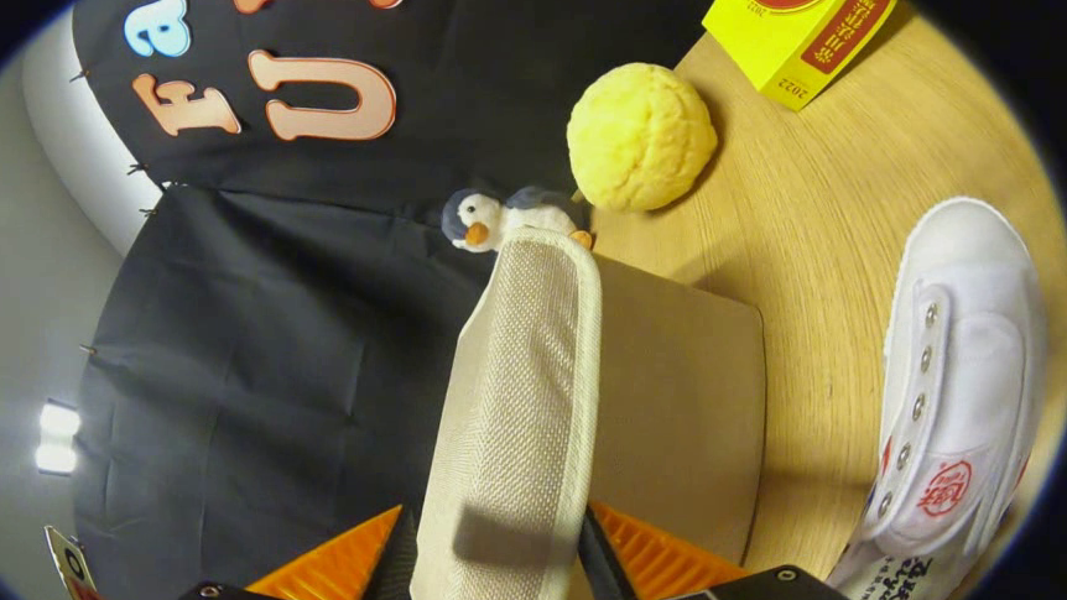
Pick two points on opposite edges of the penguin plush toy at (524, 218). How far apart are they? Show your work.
True span: about 20.4 cm
Endpoints: (442, 221), (583, 216)
Span in pixels = sqrt((583 - 442)^2 + (221 - 216)^2) = 141 px
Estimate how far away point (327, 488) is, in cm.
90.5
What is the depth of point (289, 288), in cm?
100.2
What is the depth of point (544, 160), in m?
0.74
